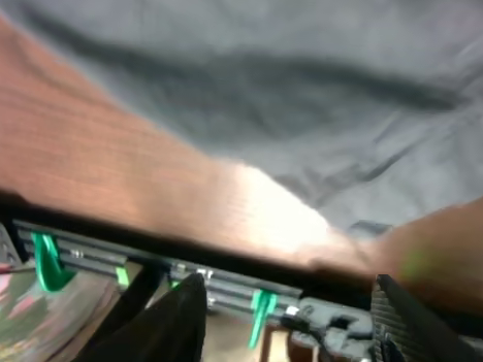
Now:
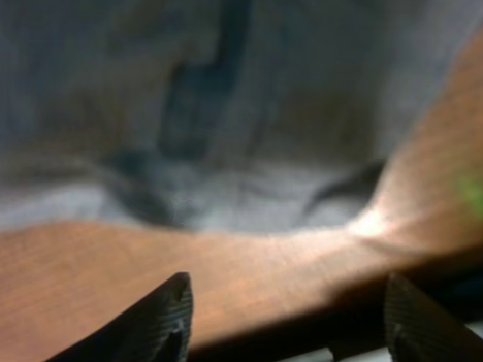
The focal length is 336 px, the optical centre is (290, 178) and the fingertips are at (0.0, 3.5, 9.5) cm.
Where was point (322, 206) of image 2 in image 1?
[357, 228]
